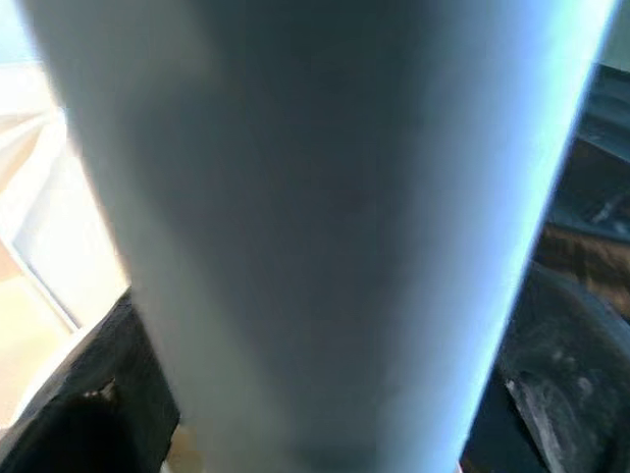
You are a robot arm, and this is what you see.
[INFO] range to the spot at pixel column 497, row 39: 4.5 centimeters
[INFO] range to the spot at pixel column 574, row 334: 6.3 centimeters
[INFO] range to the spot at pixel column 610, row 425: 5.7 centimeters
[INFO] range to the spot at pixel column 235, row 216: 4.9 centimeters
